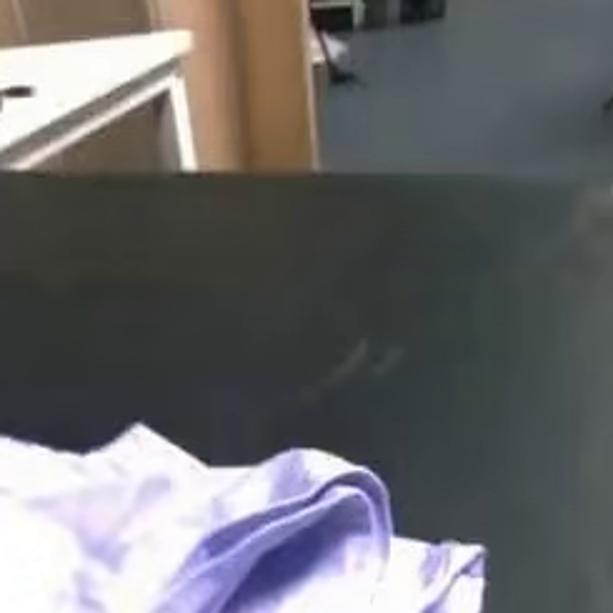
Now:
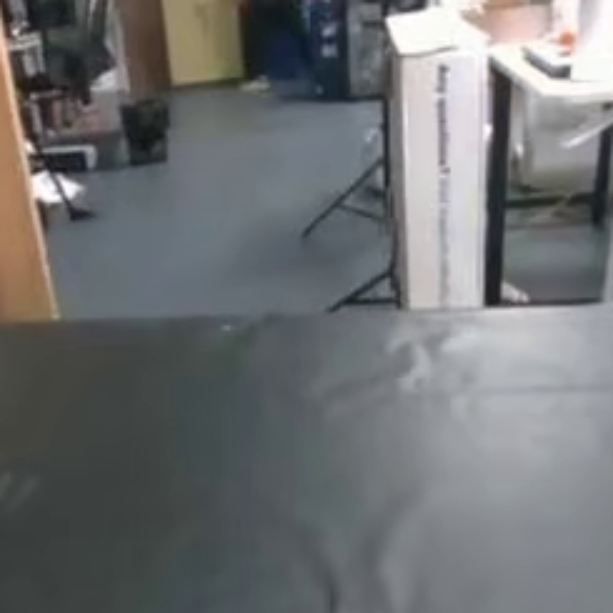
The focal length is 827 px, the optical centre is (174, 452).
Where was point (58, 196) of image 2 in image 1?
[322, 55]
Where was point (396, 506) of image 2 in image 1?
out of view
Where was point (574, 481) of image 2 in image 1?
out of view
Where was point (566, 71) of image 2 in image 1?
out of view
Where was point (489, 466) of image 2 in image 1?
out of view
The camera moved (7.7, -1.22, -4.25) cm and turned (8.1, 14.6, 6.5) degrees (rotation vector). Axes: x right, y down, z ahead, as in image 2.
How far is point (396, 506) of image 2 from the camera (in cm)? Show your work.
Match in image 1: out of view, so can't triangulate
Estimated depth ~ 39.2 cm
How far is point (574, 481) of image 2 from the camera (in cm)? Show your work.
Match in image 1: out of view, so can't triangulate
Estimated depth ~ 38.7 cm
